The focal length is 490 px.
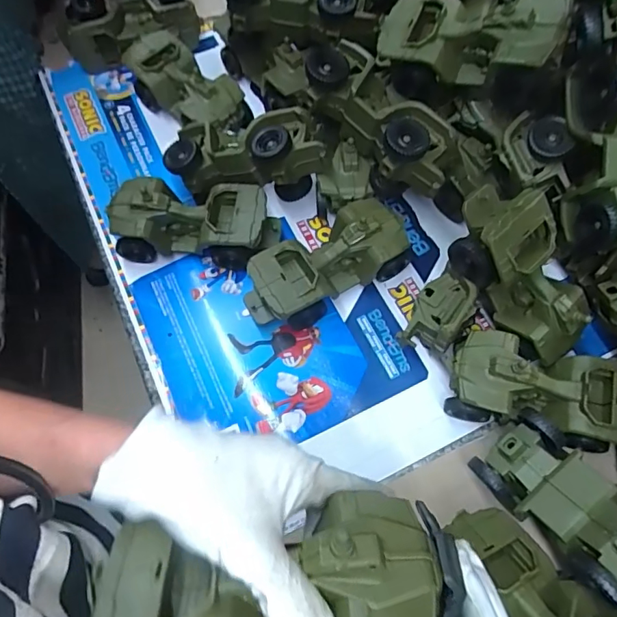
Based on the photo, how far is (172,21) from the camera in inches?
26.70

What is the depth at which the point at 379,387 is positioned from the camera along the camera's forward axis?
53.1cm

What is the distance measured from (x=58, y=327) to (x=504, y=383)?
1.081m

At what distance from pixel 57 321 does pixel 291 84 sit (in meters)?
0.878

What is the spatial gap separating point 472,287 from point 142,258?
0.373 m

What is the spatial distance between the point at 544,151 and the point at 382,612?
42.7 centimetres

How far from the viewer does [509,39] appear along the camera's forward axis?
0.447 m

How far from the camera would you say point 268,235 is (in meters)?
0.564

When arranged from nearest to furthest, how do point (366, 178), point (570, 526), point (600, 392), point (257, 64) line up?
1. point (570, 526)
2. point (600, 392)
3. point (366, 178)
4. point (257, 64)

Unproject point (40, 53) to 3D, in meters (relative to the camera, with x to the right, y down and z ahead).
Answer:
(-0.387, -0.368, 0.713)

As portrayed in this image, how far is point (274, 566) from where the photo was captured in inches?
9.49

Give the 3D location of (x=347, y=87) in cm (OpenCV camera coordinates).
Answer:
(4.1, -23.0, 51.4)

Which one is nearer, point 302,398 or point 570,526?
point 570,526

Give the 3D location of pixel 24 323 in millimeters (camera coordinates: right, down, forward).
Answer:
(-601, 33, 1046)

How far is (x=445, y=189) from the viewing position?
0.578 meters

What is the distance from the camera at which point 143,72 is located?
2.066 feet

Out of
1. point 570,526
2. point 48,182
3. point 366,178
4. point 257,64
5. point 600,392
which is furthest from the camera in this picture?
point 48,182

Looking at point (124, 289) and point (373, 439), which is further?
point (124, 289)

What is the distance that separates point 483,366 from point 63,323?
1084 millimetres

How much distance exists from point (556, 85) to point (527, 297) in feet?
0.658

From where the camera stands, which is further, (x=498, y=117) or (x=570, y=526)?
(x=498, y=117)

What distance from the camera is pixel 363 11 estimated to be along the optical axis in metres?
0.586

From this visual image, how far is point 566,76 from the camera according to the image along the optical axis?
455 millimetres
